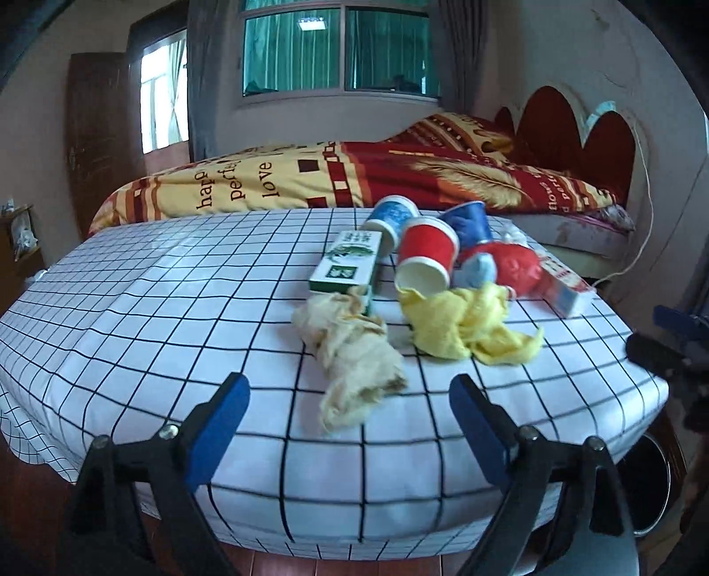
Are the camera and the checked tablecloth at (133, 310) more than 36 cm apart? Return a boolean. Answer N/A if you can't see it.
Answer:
False
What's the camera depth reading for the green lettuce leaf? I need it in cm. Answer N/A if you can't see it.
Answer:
N/A
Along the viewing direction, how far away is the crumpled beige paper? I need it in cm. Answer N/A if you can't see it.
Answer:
16.4 cm.
